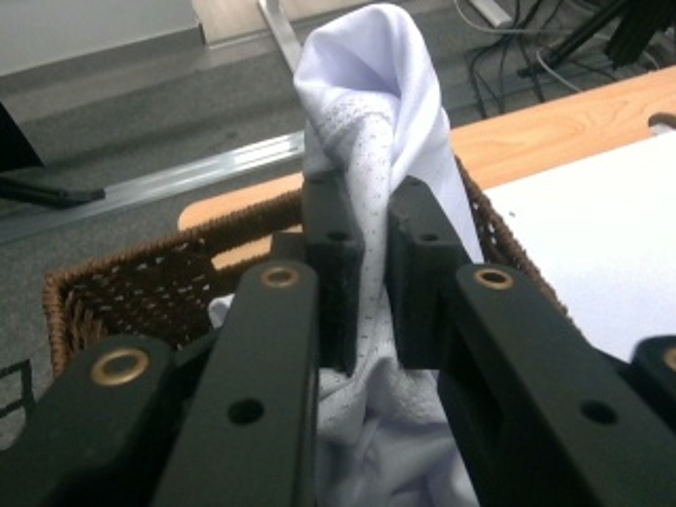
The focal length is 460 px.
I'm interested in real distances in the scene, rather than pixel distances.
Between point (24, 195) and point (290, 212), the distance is 109.8 cm.
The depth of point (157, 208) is 120.8 cm.
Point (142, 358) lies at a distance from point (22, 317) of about 121.1 cm.
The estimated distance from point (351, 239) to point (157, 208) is 122.7 cm.
